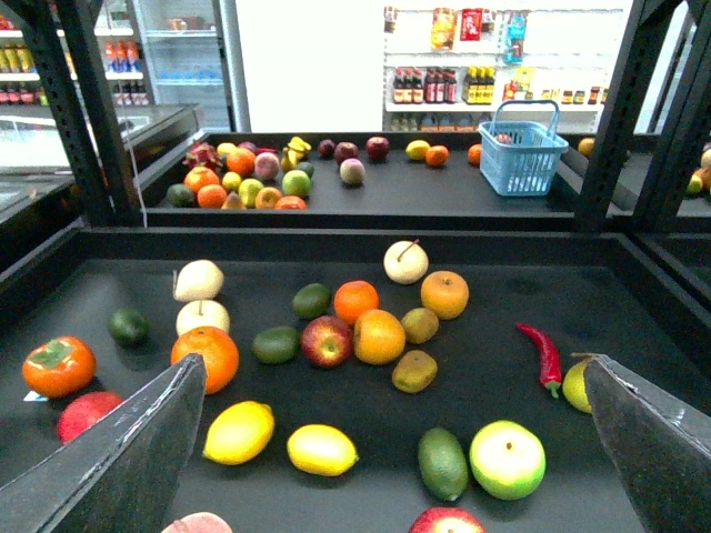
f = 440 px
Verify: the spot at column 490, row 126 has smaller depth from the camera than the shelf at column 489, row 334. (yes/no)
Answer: No.
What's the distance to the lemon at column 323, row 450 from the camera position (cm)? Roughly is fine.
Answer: Roughly 52cm from the viewpoint.
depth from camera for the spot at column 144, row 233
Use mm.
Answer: About 977mm from the camera.
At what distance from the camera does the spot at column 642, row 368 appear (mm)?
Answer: Roughly 692mm from the viewpoint.
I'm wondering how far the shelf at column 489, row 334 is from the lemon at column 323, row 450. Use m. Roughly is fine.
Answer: Around 0.37m, point to point.
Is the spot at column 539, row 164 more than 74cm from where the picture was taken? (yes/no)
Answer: Yes.
